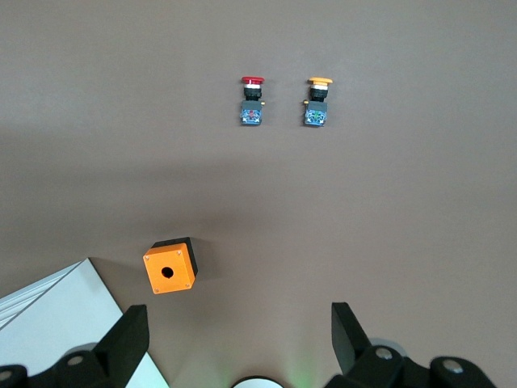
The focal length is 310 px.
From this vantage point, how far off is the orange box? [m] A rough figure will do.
0.55 m
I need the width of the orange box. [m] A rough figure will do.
0.09 m
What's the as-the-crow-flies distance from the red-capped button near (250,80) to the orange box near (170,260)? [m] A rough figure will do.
0.34 m
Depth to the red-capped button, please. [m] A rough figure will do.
0.51 m
